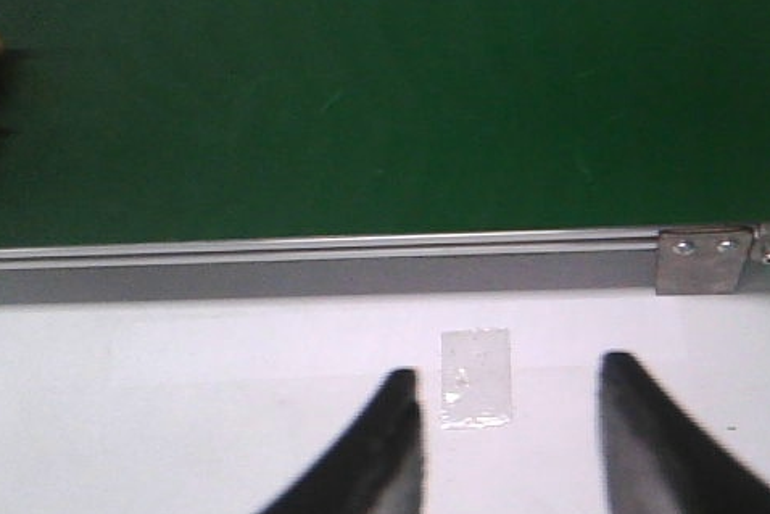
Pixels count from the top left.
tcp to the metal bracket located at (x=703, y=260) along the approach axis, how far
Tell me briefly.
7.3 inches ahead.
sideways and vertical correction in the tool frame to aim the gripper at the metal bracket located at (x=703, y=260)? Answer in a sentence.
Go 2.9 inches to the right and 2.3 inches down.
